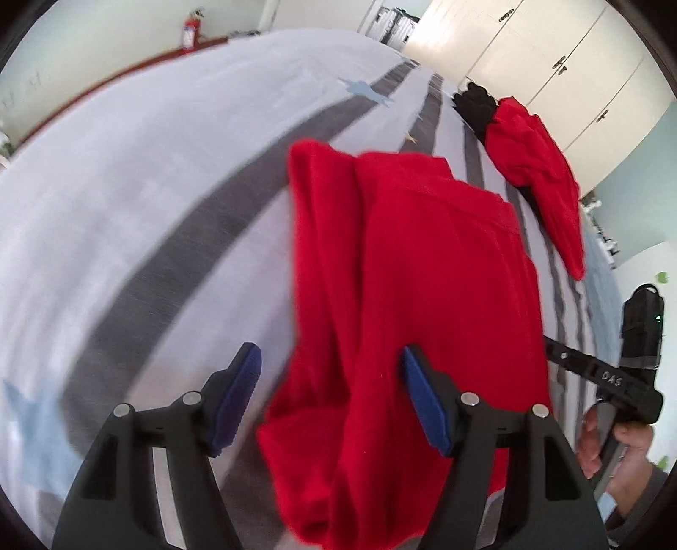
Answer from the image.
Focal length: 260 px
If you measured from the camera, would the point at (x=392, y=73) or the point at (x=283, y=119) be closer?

The point at (x=283, y=119)

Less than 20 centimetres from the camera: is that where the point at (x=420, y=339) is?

Yes

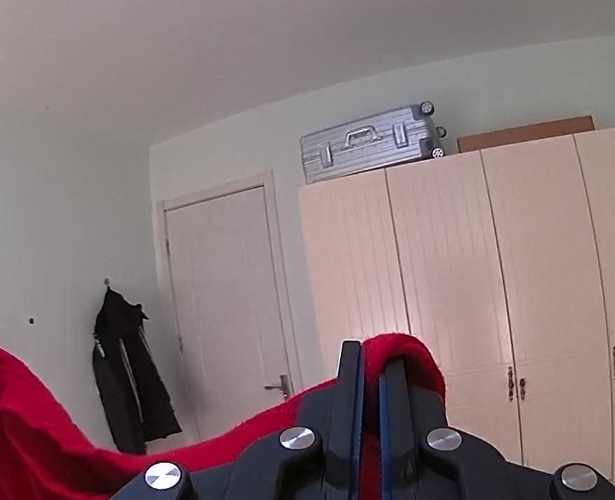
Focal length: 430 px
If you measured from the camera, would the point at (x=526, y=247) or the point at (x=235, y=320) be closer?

The point at (x=526, y=247)

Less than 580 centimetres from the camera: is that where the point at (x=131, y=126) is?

Yes

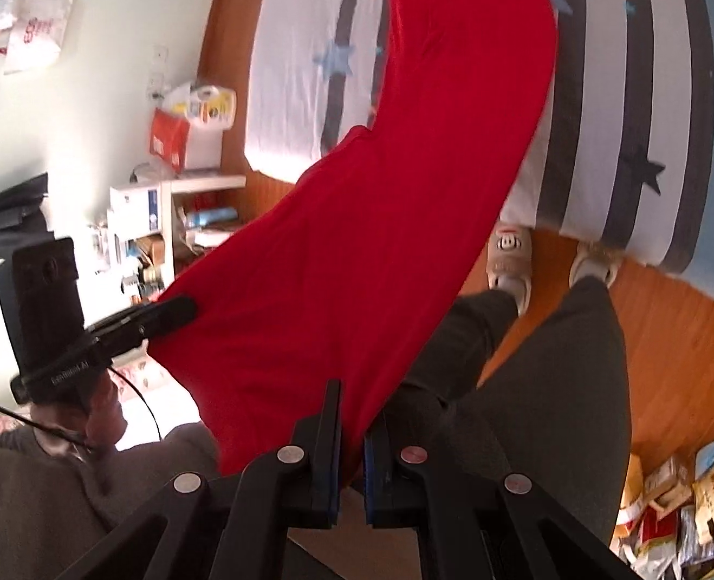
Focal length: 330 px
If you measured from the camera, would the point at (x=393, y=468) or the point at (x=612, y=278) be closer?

The point at (x=393, y=468)

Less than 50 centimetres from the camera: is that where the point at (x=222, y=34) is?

No

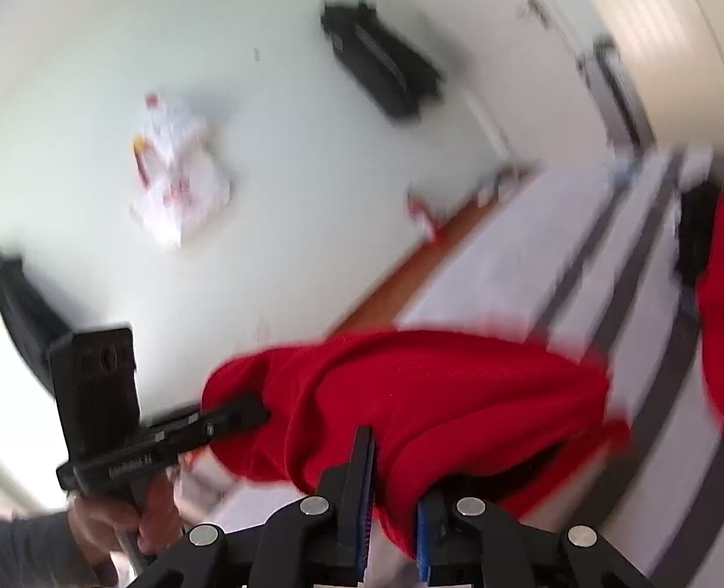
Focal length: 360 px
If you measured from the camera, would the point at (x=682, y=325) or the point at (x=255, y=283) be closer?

The point at (x=682, y=325)

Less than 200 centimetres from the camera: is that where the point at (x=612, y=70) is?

Yes

